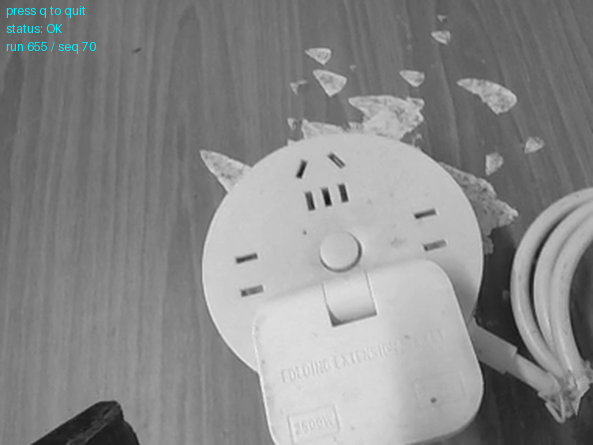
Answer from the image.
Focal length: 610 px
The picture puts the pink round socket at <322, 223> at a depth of 22 cm.
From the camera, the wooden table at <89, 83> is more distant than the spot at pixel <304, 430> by 13 cm.
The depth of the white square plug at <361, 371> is 18 cm.
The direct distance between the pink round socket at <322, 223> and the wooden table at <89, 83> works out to 16 cm.
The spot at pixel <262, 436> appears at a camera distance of 22 cm.
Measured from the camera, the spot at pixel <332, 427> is 17 cm away.
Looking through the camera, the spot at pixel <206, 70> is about 30 cm away.
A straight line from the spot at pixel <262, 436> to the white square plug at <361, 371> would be 6 cm long.
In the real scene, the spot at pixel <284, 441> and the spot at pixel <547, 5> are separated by 23 cm, point to point.
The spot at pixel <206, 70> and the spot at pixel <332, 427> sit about 19 cm from each other.
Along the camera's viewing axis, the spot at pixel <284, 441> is 18 cm out.
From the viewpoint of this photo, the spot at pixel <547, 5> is 28 cm away.
